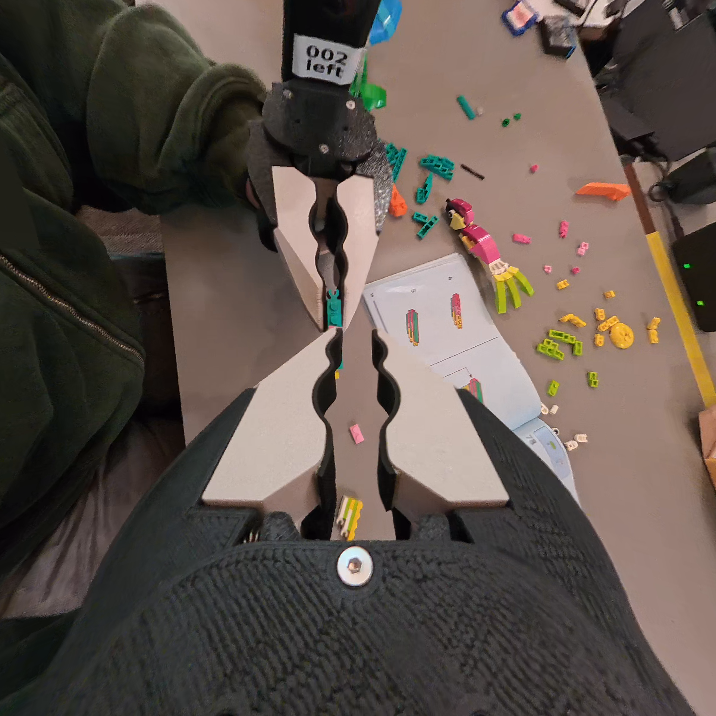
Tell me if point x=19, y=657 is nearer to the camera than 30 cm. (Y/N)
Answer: Y
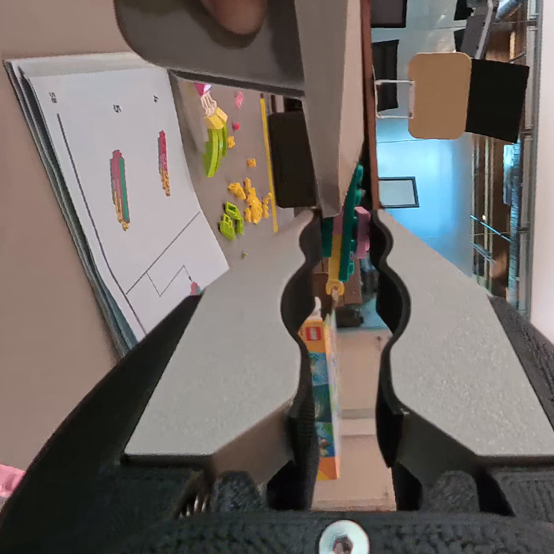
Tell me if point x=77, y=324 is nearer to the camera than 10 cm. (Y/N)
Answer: N
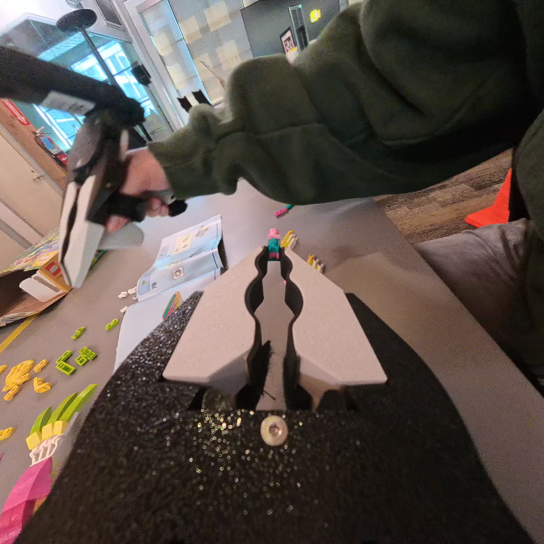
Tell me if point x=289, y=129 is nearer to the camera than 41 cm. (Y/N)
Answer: Y
